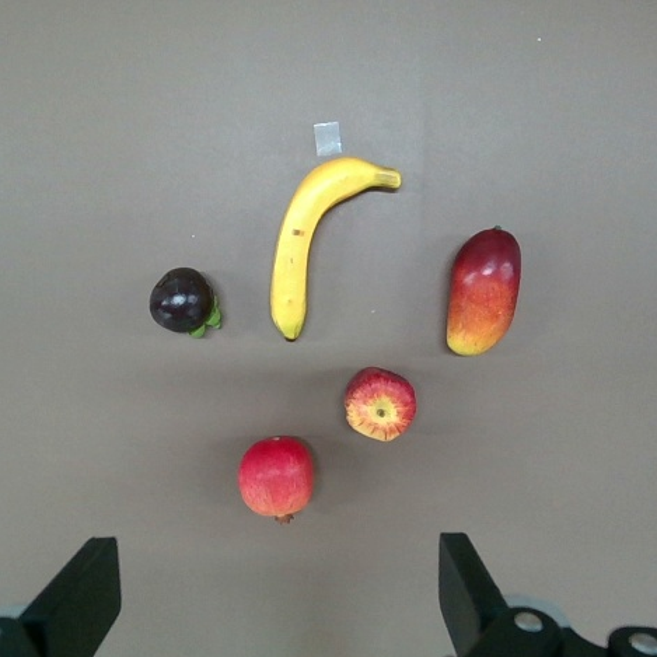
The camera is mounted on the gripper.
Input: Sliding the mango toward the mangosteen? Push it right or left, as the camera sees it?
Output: left
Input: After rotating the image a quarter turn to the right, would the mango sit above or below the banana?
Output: below
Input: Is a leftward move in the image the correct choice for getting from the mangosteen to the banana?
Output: no
